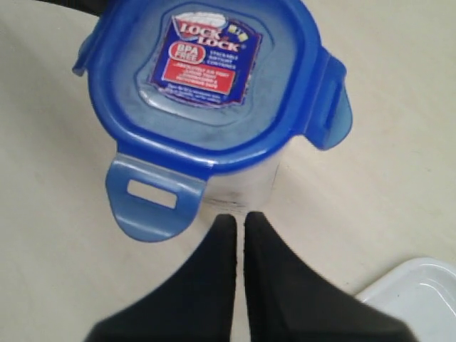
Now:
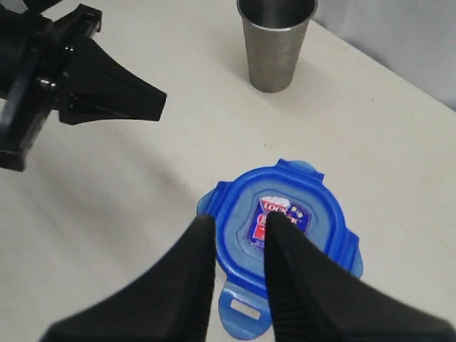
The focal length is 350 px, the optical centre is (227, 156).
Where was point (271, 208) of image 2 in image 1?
[192, 31]
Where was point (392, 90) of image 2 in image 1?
out of view
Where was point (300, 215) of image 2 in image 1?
[243, 37]
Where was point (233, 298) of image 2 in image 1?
[130, 178]
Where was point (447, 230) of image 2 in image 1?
out of view
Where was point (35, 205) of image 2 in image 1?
out of view
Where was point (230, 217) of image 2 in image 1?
[124, 51]
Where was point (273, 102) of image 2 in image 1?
out of view
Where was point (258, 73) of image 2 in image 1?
out of view
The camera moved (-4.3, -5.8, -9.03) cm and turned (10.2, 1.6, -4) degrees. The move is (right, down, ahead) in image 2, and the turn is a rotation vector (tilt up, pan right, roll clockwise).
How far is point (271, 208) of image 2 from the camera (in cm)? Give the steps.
Match in image 1: (192, 31)
Lens distortion: small
With the camera's turn undone = (192, 31) rotated by (-10.2, -1.6, 4) degrees = (190, 95)
Disparity in y = 95 - 208 = -113 px
Pixels from centre = 95 - 156 = -61 px
Depth = (focal length × move down - pixels from centre × move ahead) / disparity = (350 × (-5.8) - (-61) × (-9.03)) / (-113) = (-2030 - 550.83) / (-113) = -2580.83 / (-113) = 22.8 cm
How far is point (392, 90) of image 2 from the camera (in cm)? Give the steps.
Match in image 1: out of view, so can't triangulate
Depth ≈ 47.6 cm
